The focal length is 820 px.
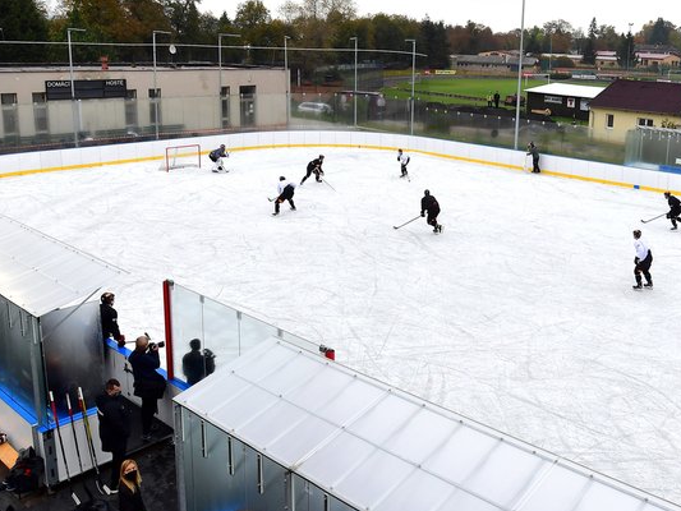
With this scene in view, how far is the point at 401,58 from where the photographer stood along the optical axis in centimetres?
4925

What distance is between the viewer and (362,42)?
74889mm

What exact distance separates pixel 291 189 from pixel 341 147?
13426mm

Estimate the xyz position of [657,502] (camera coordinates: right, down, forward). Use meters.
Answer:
(1.90, 1.49, 4.69)

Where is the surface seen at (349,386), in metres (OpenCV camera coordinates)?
(0.08, 1.00, 6.27)

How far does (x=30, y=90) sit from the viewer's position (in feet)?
128

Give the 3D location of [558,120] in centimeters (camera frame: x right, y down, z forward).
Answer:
(1468, -907, 5355)

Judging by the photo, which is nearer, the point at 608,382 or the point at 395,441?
the point at 395,441

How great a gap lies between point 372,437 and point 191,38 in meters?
67.0

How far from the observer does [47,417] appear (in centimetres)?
885

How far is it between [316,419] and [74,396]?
4.03 meters

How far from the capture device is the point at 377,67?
45.4 m

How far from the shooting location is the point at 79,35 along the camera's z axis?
59.0m

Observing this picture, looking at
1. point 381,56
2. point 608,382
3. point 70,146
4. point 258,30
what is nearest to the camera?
point 608,382

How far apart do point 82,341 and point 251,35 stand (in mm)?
63206

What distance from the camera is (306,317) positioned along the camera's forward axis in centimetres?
1350

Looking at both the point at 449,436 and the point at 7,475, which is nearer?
the point at 449,436

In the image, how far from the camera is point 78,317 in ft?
29.9

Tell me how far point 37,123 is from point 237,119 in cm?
819

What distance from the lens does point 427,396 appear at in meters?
10.4

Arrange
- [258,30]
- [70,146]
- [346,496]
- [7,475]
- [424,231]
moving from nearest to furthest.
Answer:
1. [346,496]
2. [7,475]
3. [424,231]
4. [70,146]
5. [258,30]

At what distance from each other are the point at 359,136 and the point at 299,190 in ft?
35.4

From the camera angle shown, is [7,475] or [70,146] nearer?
[7,475]
